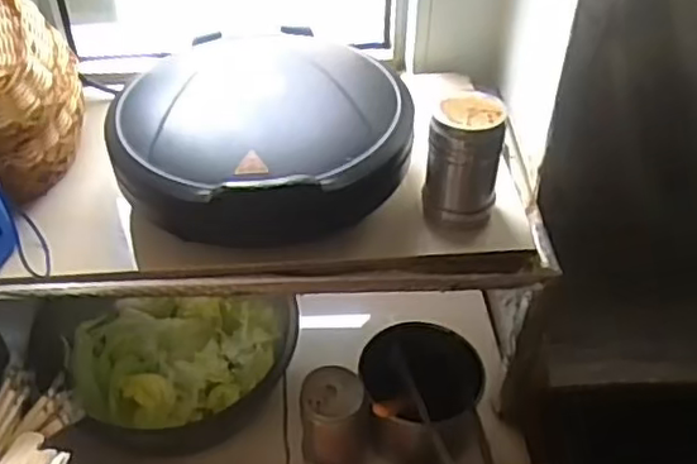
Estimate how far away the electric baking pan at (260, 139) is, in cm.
73.2
